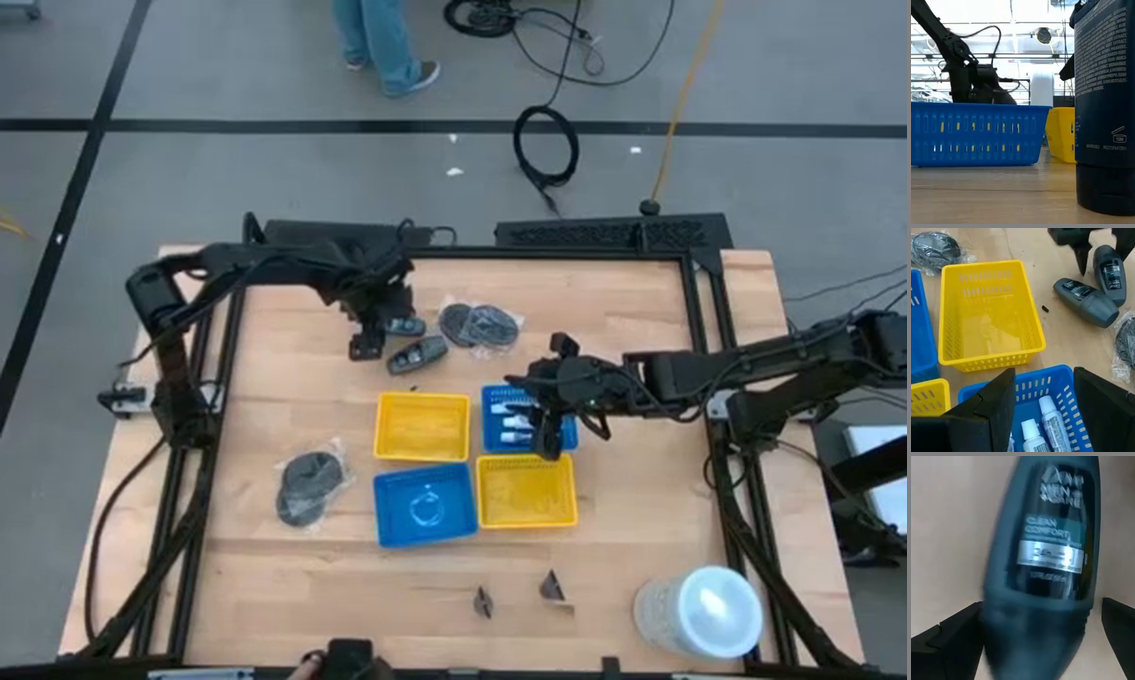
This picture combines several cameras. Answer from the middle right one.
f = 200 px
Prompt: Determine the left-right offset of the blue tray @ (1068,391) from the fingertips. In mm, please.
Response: Right: 34 mm.

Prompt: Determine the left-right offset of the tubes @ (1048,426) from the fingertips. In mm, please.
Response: Right: 13 mm.

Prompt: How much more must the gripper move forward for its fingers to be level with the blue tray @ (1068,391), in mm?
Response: 79 mm.

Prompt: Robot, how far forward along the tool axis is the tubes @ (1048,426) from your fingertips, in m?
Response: 0.069 m.

